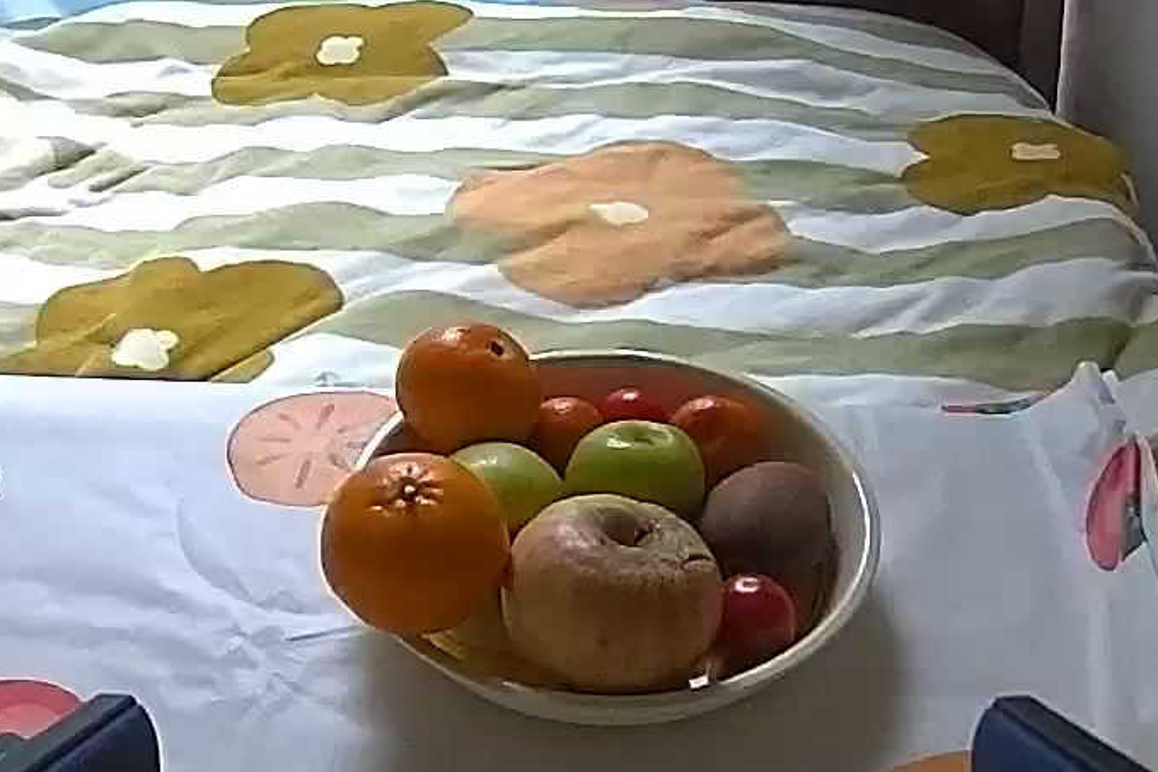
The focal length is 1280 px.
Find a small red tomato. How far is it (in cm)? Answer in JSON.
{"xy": [761, 624], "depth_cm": 43.0}
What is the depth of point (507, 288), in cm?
100.0
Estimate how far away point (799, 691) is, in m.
0.447
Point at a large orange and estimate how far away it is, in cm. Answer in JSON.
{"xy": [411, 532], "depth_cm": 40.6}
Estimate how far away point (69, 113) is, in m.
1.299
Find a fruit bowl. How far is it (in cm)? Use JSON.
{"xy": [468, 655], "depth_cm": 44.4}
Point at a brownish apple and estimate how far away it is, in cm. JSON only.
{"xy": [609, 593], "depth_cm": 39.7}
